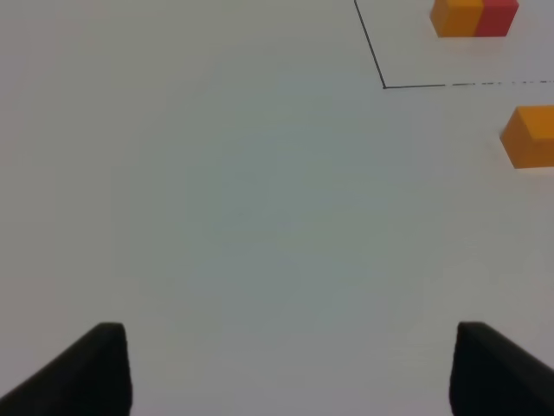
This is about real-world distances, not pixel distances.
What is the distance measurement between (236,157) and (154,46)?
17.9 centimetres

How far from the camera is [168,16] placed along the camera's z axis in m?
0.582

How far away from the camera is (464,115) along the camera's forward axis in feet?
1.626

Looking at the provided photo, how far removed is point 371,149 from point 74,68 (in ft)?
0.994

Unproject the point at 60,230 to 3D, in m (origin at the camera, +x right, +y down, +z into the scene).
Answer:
(-0.166, 0.019, 0.407)

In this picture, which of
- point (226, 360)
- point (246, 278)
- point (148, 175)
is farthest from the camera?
point (148, 175)

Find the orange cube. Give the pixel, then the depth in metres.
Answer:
[530,136], 0.436 metres

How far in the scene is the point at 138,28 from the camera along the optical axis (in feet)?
1.863

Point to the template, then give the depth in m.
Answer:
[415,52], 0.554 m

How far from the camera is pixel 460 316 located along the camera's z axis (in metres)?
0.370

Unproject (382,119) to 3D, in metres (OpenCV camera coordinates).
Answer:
(0.099, -0.080, 0.491)

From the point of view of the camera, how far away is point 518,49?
559 mm

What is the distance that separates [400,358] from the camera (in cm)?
35.1

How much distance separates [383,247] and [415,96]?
182 millimetres

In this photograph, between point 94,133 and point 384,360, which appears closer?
point 384,360

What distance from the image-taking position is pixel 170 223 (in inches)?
16.28

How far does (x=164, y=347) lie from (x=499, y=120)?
1.174ft

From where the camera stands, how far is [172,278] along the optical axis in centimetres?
38.3

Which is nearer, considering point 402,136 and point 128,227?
point 128,227
